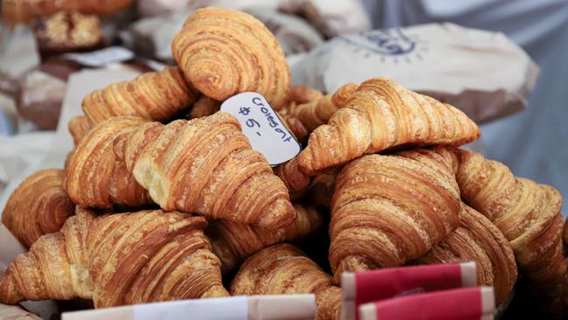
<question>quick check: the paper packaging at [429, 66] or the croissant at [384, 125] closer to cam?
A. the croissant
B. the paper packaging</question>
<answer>A</answer>
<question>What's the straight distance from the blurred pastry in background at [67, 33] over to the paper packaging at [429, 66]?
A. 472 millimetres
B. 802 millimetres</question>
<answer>A</answer>
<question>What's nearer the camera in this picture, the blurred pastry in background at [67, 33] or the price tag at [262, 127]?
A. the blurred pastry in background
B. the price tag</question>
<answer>B</answer>
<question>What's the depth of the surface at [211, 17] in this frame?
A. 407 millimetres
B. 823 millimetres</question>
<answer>B</answer>
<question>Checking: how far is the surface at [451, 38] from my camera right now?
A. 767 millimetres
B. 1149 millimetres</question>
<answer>B</answer>
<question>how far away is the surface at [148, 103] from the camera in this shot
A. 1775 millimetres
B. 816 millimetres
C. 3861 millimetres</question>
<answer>B</answer>
